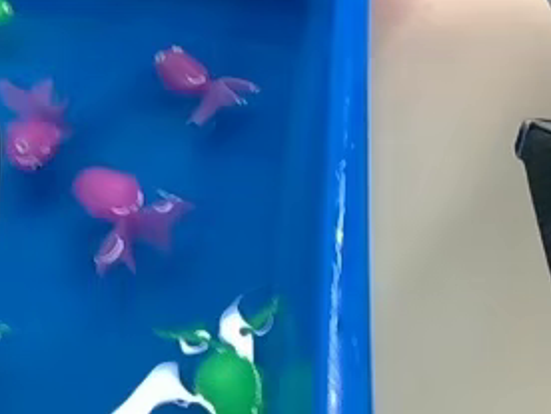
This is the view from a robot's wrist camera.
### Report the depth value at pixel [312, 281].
17.5 cm from the camera.

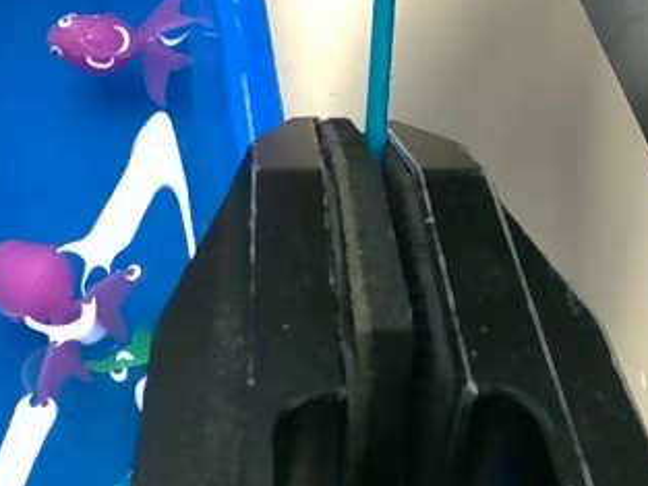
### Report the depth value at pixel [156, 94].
21.8 cm from the camera.

